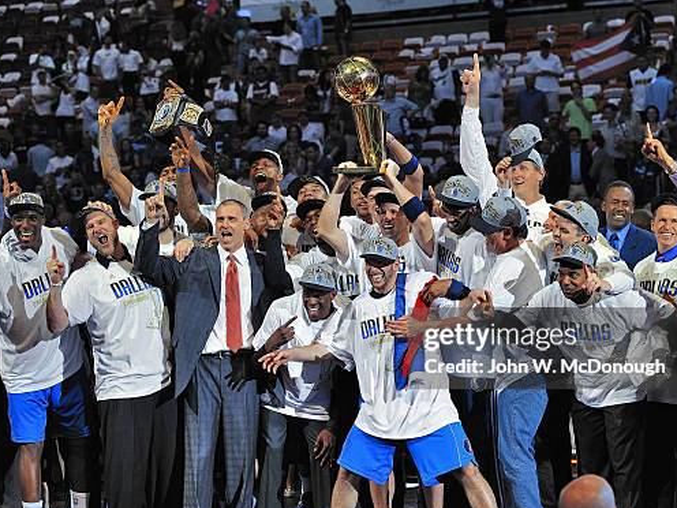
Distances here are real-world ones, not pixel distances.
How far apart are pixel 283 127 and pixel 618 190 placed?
9665 millimetres

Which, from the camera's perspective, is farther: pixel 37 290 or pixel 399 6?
pixel 399 6

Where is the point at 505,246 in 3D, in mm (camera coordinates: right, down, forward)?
(1016, -46, 8957)

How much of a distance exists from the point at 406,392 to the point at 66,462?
254 centimetres

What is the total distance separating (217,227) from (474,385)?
188 centimetres

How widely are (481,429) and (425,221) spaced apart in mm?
1315

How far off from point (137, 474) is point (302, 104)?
41.0ft

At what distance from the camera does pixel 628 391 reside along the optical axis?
8.66 m

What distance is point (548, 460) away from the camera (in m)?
9.37

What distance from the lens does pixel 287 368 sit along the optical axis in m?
9.15

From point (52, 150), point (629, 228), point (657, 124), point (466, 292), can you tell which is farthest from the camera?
point (52, 150)

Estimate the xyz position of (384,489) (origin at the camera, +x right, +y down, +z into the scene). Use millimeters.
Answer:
(277, 1424, 8913)

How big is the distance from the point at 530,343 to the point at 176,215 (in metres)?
2.80

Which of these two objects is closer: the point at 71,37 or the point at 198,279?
the point at 198,279

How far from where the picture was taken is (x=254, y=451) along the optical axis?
9.04m

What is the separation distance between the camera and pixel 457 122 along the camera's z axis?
19.4 meters

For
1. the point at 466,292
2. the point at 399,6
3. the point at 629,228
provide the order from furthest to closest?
the point at 399,6 > the point at 629,228 > the point at 466,292

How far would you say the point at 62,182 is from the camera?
19.4 m

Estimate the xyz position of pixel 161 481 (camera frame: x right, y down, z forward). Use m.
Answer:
(-1.10, 1.42, 9.20)

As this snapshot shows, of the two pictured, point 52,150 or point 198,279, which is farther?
point 52,150

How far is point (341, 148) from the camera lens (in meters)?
17.7

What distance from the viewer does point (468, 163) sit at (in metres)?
9.85

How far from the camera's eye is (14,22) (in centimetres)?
2575
